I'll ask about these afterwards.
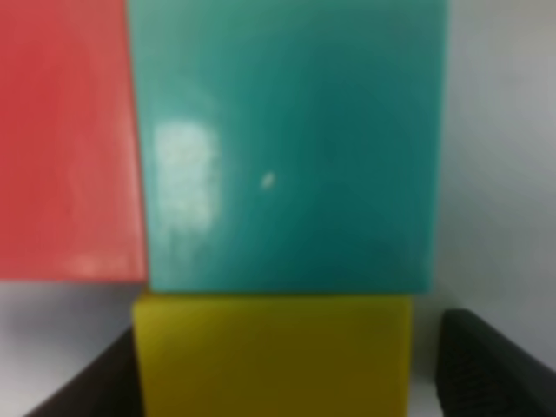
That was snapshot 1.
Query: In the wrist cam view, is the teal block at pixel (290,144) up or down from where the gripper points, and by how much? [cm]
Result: up 5.1 centimetres
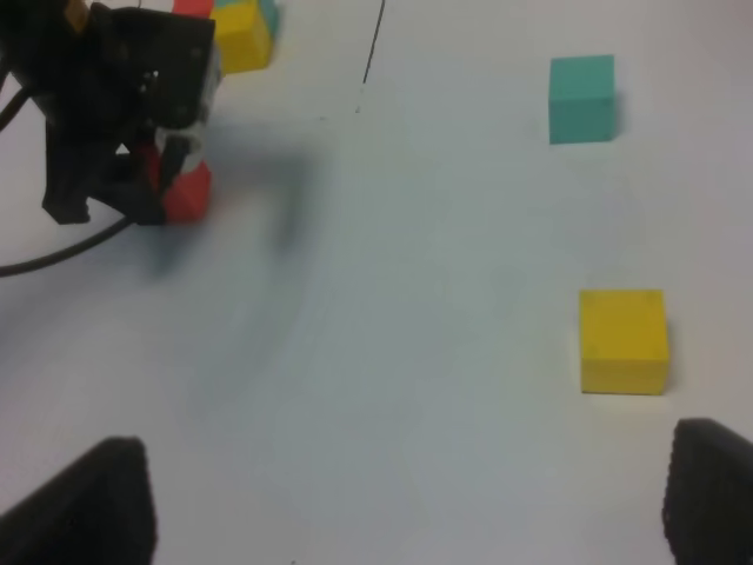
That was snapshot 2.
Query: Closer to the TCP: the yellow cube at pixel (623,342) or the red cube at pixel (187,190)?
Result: the yellow cube
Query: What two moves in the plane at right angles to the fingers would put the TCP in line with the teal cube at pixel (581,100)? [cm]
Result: right 13.0 centimetres and up 0.8 centimetres
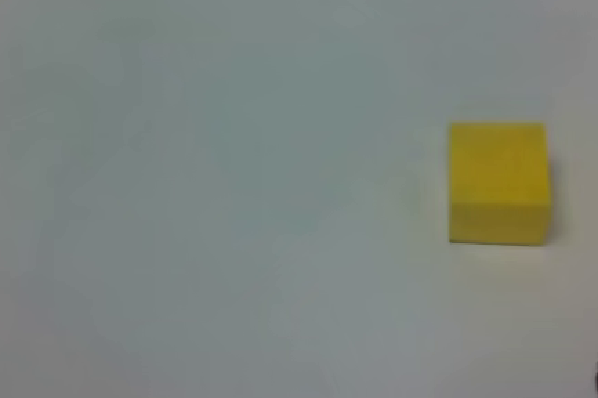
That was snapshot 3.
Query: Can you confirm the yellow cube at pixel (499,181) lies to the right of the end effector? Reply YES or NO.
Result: YES
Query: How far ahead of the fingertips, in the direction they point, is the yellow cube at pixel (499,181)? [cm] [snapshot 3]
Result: 19.8 centimetres
